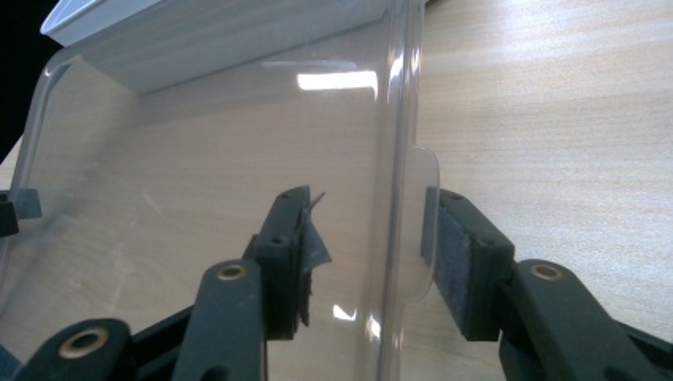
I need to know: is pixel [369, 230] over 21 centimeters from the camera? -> No
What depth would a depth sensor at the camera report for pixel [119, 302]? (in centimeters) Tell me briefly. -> Somewhere near 22.0 centimeters.
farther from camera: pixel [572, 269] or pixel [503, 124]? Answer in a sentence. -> Pixel [503, 124] sits farther back.
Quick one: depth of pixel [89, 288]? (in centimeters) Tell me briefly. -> Around 24.0 centimeters.
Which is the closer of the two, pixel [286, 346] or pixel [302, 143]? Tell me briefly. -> Looks like pixel [286, 346].
